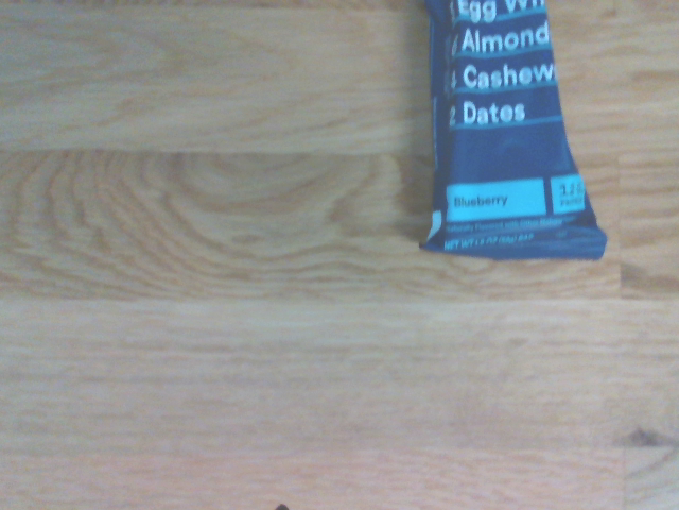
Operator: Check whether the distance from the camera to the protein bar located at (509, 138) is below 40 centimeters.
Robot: yes
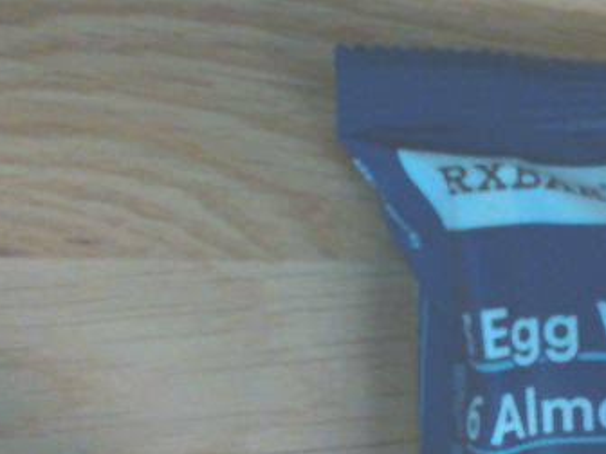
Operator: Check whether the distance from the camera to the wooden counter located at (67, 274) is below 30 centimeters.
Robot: yes
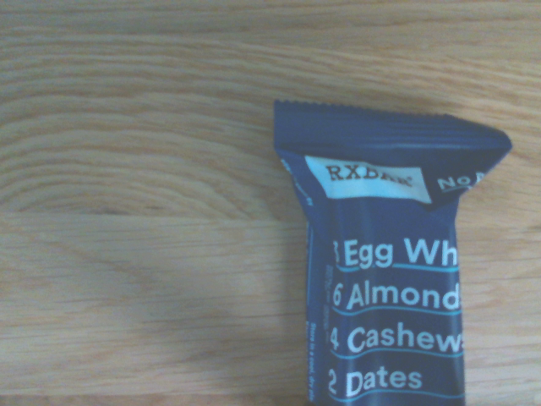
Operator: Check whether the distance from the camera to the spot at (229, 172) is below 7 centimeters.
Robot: no
